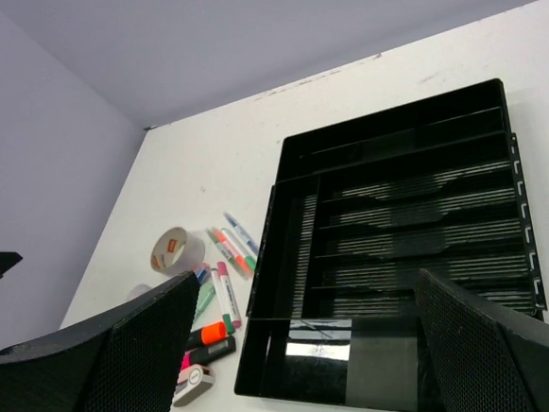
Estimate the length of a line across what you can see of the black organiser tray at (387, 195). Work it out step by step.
Physical size ≈ 38.7 cm
Opposite edges: (384, 408), (415, 102)
Size in pixels = √((415 - 384)² + (408 - 102)²) = 308 px
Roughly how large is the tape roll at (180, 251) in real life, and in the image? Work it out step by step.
Physical size ≈ 8.0 cm
Opposite edges: (166, 274), (191, 233)
Size in pixels = √((191 - 166)² + (274 - 233)²) = 48 px
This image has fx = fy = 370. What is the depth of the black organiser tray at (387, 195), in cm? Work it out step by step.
Distance = focal length · physical size / size in pixels = 370 · 38.7 / 308 = 46.5 cm
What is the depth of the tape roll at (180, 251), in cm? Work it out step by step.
Distance = focal length · physical size / size in pixels = 370 · 8.0 / 48 = 61.7 cm
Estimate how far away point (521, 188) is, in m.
0.38
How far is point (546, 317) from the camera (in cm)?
35.9
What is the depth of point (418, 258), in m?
0.45
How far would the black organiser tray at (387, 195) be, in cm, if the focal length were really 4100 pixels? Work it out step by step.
Distance = focal length · physical size / size in pixels = 4100 · 38.7 / 308 = 515.2 cm
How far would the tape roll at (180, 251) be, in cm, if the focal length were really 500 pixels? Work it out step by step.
Distance = focal length · physical size / size in pixels = 500 · 8.0 / 48 = 83.3 cm
